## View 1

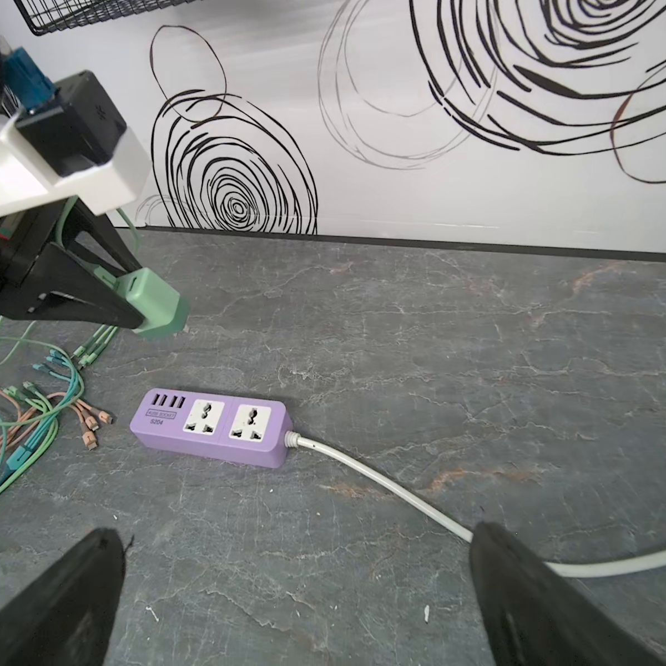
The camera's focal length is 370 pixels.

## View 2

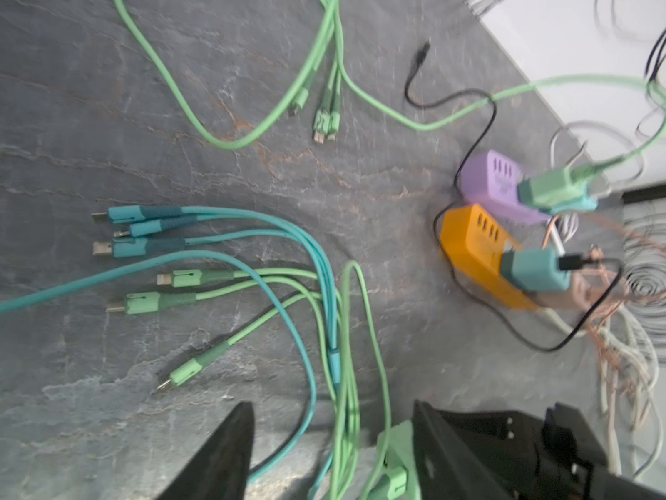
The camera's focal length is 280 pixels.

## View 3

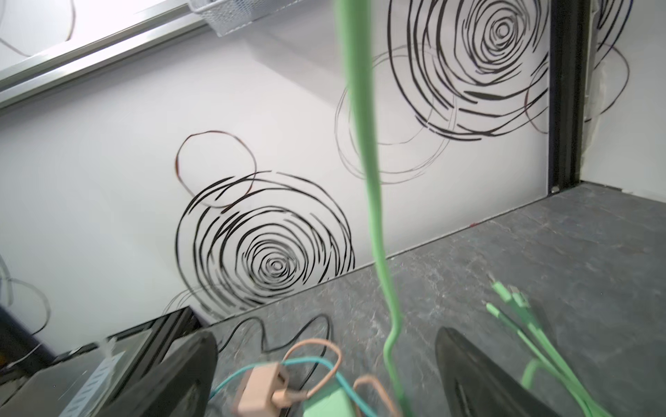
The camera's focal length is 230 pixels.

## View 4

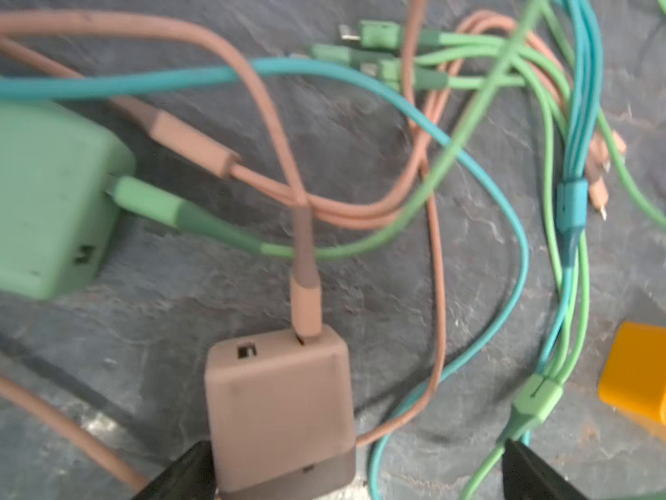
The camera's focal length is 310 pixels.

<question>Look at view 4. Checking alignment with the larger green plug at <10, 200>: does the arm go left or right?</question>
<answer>left</answer>
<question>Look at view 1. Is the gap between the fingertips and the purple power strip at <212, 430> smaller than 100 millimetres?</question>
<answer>no</answer>
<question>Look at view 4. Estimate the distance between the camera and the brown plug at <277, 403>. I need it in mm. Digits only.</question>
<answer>85</answer>
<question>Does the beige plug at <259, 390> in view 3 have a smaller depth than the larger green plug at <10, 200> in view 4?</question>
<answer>no</answer>
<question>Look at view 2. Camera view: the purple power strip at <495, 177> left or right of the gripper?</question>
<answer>right</answer>
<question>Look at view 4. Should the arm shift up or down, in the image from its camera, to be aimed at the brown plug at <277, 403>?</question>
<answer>up</answer>
